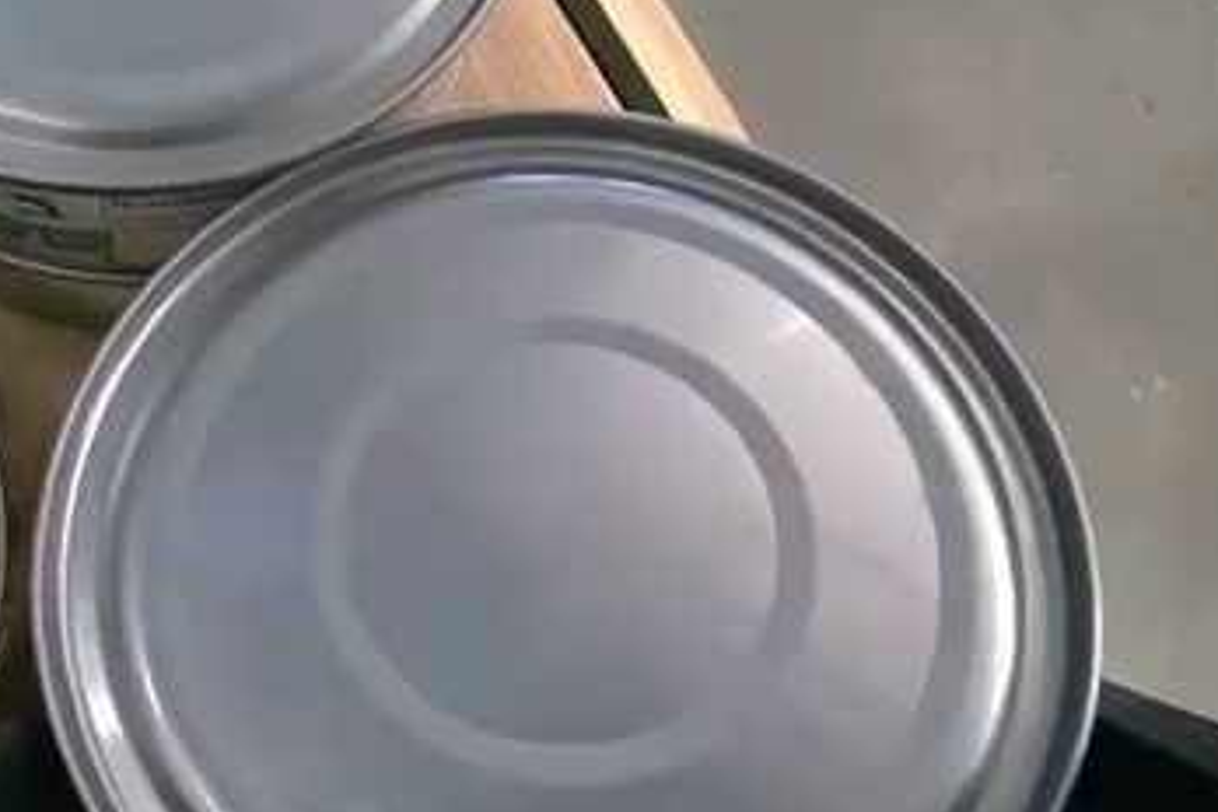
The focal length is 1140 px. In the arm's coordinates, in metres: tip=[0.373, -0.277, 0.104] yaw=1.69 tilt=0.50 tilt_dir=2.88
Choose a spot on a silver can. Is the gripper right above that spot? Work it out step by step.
Silver can: at (558, 586)
Going straight down, the gripper lands at: (553, 695)
Offset right in the picture ≈ -0.003 m
Offset up in the picture ≈ 0.009 m
Picture right, in the arm's axes = (cos(yaw), sin(yaw)) = (cos(1.69), sin(1.69)) = (-0.119, 0.993)
Picture up, in the arm's axes = (-sin(yaw), cos(yaw)) = (-0.993, -0.119)
Move = offset right × picture right + offset up × picture up = -0.003 × (-0.119, 0.993) + 0.009 × (-0.993, -0.119) = (-0.009, -0.004) m
New position = tip + move = (0.373, -0.277) + (-0.009, -0.004) = (0.364, -0.281) m
Length of the move = √((-0.009)² + (-0.004)²) = 0.010 m
Lined up (within 0.02 m)? 0.010 < 0.02, so yes
